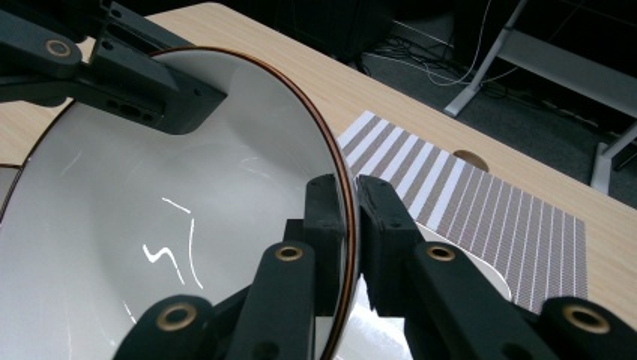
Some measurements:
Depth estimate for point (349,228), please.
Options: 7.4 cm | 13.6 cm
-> 7.4 cm
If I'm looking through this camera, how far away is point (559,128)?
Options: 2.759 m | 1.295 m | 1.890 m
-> 1.890 m
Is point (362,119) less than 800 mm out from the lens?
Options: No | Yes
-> Yes
